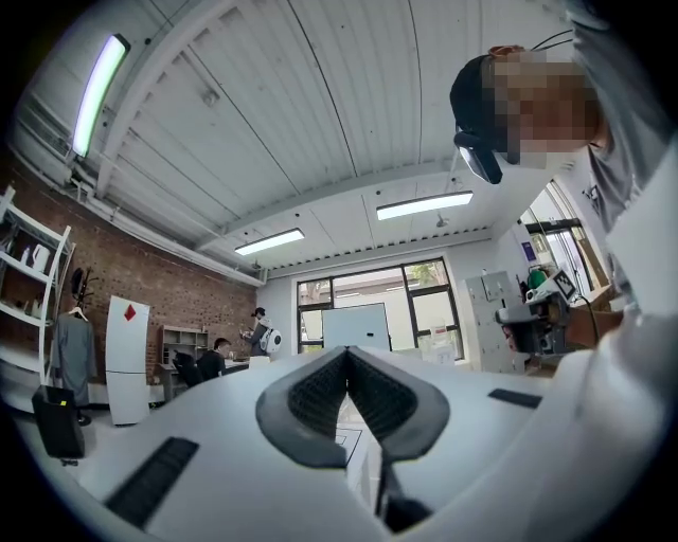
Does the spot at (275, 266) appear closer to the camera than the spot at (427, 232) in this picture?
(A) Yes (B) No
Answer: B
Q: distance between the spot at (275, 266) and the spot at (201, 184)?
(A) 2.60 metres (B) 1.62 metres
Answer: A
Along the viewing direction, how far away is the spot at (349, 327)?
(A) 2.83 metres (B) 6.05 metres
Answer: A
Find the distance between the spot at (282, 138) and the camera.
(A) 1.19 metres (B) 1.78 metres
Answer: A
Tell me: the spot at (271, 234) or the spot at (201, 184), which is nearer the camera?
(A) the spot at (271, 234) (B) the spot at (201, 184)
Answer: B
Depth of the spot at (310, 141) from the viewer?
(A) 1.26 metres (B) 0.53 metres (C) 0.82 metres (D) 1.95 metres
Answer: A
